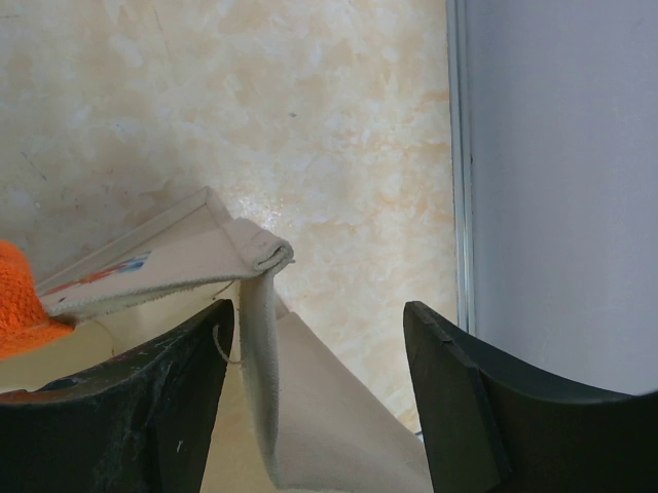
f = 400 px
Q1. From the camera's point of view, which is nearer: the spot at (628, 332) or the spot at (550, 257)?
A1. the spot at (628, 332)

Q2. ok so the spot at (449, 210) and the spot at (560, 98), which one is further away from the camera in this shot
A2. the spot at (449, 210)

Q3. depth from camera for the spot at (89, 108)
In cm, please.
A3. about 29.7cm

Q4. How far is the spot at (470, 212) from where the picture was taken? In cm, please.
A4. about 45.3cm

Q5. How far does the camera sit from the spot at (278, 229)? In cm, please.
A5. about 36.5cm

